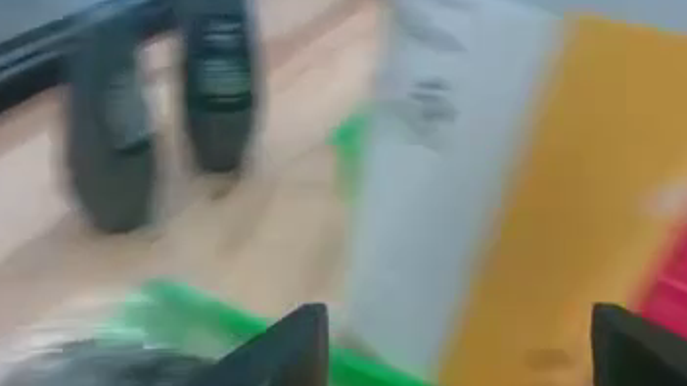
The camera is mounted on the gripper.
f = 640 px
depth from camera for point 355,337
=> About 8.9 inches from the camera.
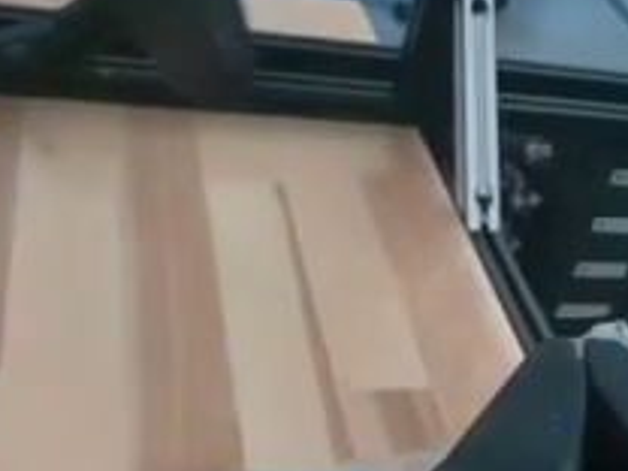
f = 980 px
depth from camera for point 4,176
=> About 20.5 inches from the camera.
